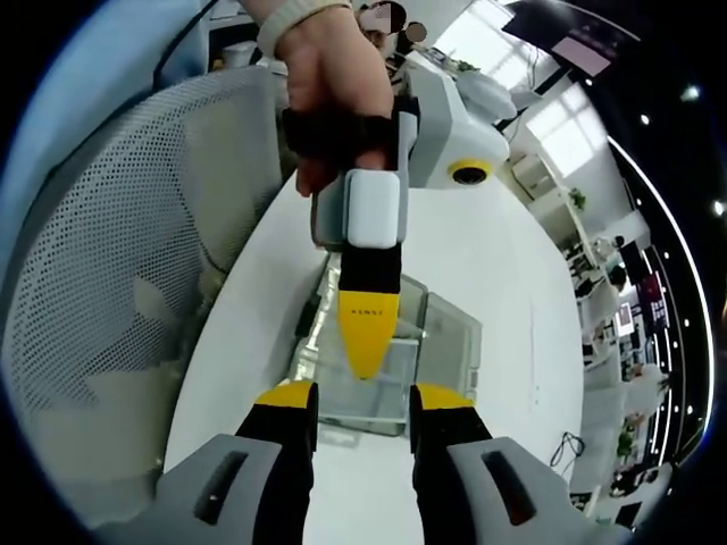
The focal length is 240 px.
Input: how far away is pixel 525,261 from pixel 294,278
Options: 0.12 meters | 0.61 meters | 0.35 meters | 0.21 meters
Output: 0.61 meters
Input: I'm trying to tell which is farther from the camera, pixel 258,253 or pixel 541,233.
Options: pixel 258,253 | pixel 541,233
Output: pixel 541,233
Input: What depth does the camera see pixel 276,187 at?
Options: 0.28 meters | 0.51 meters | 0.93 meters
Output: 0.28 meters
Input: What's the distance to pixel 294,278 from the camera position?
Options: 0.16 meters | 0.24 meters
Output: 0.24 meters
